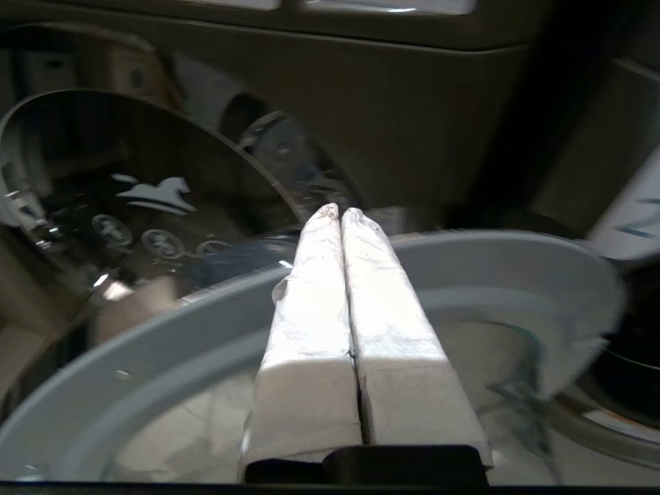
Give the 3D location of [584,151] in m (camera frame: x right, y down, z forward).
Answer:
(0.177, -0.067, 0.326)

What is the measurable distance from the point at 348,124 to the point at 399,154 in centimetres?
4.7

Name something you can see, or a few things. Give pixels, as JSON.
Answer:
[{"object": "door", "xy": [225, 197]}]

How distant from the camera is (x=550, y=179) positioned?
0.353m

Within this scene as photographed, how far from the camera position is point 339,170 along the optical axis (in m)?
0.389

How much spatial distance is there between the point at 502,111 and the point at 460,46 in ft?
0.199

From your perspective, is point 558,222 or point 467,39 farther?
point 558,222

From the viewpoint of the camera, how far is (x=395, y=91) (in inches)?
12.57

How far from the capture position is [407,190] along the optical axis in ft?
1.277

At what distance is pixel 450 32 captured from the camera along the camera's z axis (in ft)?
0.931

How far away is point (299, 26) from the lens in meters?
0.301

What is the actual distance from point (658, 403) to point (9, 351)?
1322 millimetres

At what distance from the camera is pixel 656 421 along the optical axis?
2.188ft

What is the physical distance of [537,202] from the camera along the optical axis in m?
0.376

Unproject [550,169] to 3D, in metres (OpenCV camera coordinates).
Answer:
(0.164, -0.059, 0.348)

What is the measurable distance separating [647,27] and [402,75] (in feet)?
0.444
